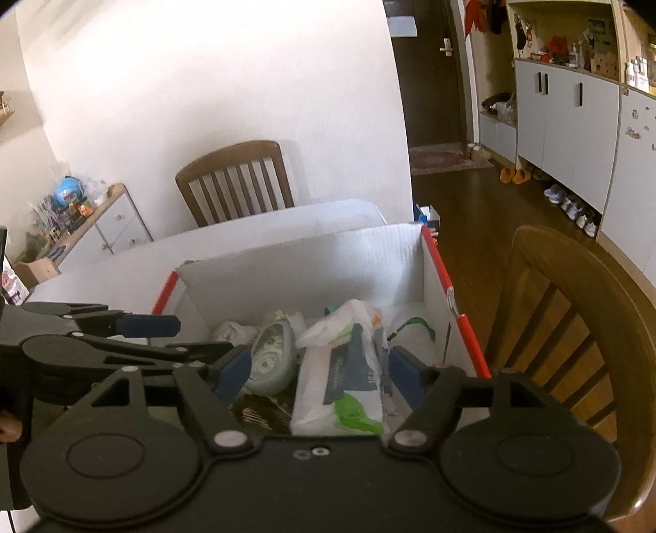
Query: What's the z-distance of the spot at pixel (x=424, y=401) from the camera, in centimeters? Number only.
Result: 7.3
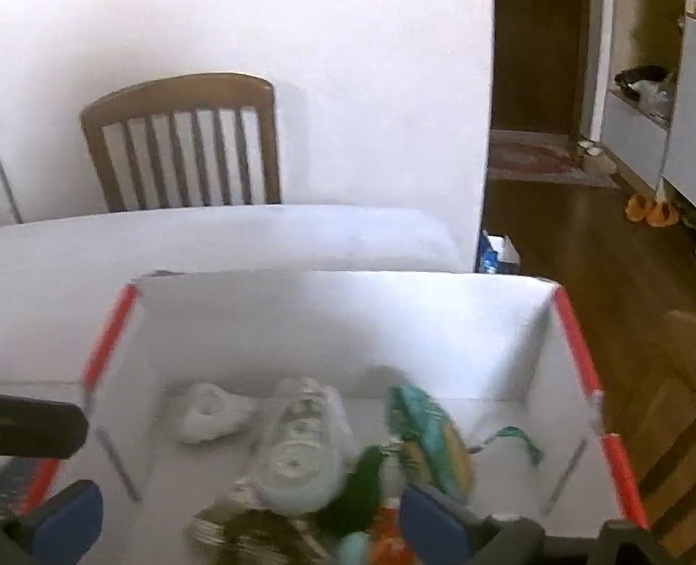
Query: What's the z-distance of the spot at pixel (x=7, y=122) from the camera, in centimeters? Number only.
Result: 116.2
